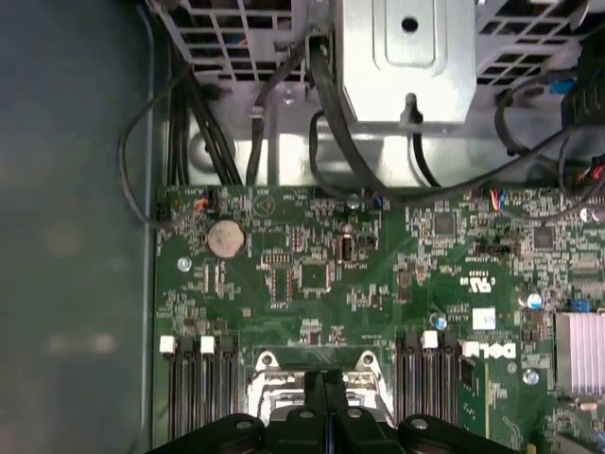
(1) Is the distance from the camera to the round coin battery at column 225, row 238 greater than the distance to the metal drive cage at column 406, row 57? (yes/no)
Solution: Yes
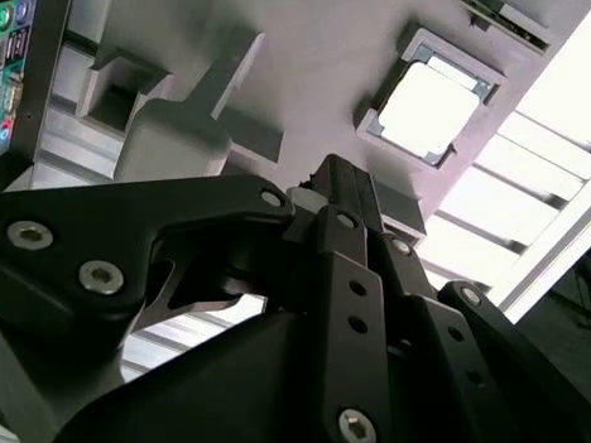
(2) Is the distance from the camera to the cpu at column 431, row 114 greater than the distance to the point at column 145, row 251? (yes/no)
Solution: Yes
